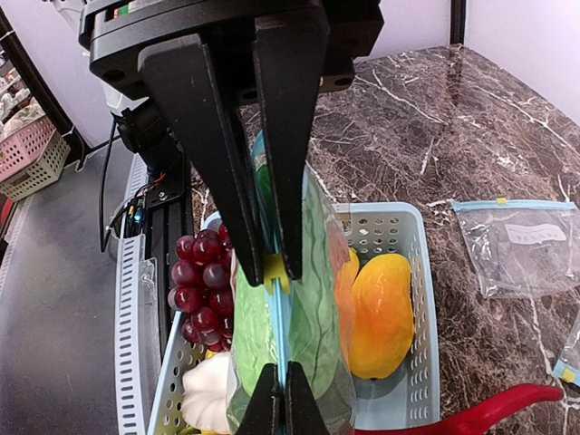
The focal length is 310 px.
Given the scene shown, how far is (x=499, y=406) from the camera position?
120mm

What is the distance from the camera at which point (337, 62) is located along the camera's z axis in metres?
0.115

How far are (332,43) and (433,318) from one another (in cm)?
19.3

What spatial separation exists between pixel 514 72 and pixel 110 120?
0.948m

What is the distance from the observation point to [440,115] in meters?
0.458

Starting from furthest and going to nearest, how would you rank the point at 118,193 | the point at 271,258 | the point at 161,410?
the point at 118,193
the point at 161,410
the point at 271,258

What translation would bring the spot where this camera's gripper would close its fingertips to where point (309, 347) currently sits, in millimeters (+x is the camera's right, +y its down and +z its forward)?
(9, -8, 6)

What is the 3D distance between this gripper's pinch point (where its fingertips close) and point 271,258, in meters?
0.040

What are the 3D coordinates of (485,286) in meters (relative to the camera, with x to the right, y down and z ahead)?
(0.212, 0.071, 0.270)

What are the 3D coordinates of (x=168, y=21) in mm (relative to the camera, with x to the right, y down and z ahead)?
(-31, -53, 69)

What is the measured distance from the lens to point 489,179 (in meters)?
0.359

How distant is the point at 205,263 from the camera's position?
0.227 meters

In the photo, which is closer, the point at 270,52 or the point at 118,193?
the point at 270,52

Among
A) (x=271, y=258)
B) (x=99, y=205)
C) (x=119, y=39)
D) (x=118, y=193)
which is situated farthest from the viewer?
(x=118, y=193)

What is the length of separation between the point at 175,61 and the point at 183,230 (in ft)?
1.230

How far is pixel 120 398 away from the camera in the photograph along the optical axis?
0.933 ft

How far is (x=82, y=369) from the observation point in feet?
1.033

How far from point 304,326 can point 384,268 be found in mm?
190

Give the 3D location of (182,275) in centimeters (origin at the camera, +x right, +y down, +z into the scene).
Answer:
(-7.4, 4.2, 22.1)

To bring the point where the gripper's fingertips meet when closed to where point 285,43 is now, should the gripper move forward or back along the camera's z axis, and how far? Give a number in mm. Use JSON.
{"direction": "back", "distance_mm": 22}

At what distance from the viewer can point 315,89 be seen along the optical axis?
0.252 ft

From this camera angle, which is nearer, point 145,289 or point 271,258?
point 271,258

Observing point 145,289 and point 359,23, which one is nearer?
point 359,23

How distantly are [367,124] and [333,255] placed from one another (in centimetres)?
40.4

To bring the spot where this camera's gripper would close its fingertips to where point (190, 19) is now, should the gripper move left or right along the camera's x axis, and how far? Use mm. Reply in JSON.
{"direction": "left", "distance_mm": 24}

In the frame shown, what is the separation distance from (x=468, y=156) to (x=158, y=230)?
0.468 metres

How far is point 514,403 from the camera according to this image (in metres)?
0.116
